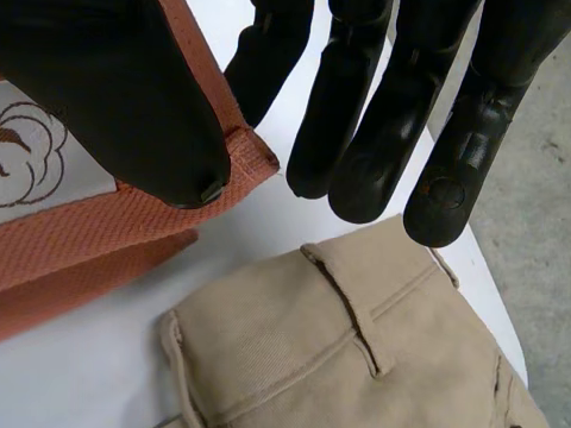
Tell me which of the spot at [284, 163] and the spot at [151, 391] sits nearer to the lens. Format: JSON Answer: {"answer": "spot at [151, 391]"}
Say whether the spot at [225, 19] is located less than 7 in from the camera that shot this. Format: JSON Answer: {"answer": false}
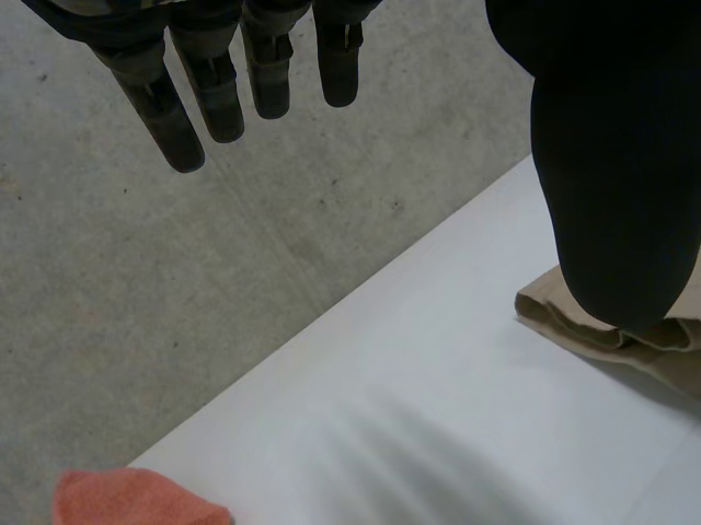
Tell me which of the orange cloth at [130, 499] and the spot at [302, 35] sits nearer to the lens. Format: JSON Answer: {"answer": "orange cloth at [130, 499]"}
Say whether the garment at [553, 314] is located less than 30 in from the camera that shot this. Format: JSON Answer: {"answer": true}
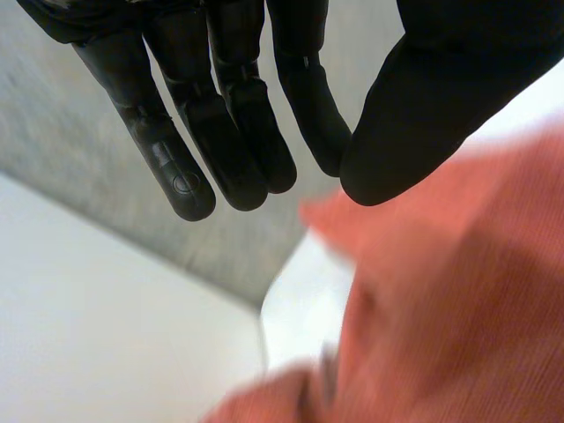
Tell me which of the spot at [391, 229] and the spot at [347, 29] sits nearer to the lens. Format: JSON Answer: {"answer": "spot at [391, 229]"}
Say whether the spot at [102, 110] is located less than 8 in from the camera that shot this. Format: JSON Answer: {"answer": false}
